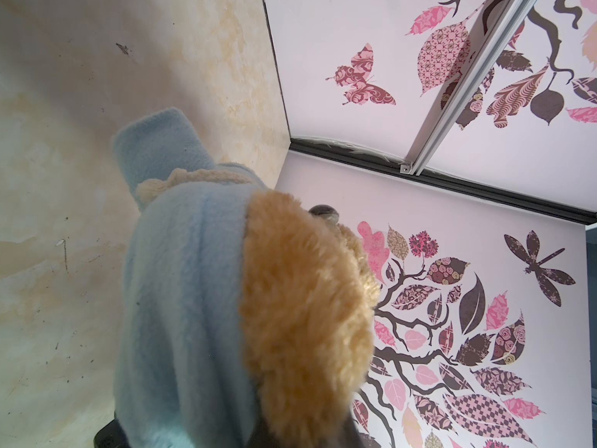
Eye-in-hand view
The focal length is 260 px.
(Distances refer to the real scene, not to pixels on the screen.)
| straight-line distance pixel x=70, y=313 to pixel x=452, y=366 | 32.4 inches |
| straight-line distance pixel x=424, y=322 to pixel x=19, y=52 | 34.2 inches |
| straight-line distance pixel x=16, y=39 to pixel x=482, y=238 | 38.9 inches |
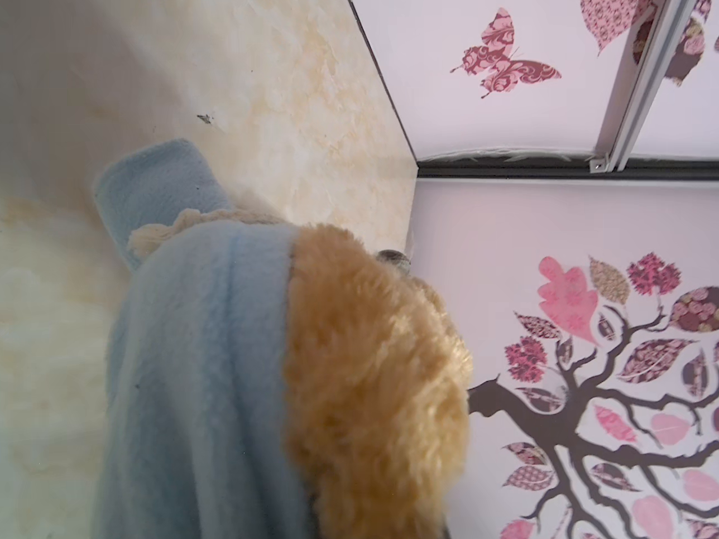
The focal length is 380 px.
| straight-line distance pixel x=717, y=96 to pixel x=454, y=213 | 19.6 inches |
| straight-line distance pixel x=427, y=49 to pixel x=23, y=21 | 22.3 inches |
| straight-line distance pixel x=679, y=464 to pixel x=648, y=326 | 8.5 inches |
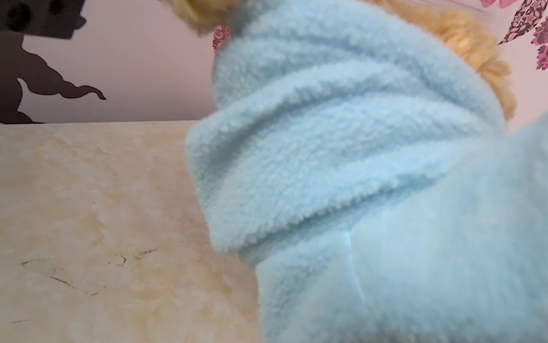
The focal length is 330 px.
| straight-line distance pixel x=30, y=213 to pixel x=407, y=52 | 15.9 inches |
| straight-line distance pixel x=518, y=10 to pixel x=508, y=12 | 0.6 inches |
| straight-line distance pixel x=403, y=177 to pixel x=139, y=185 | 16.6 inches |
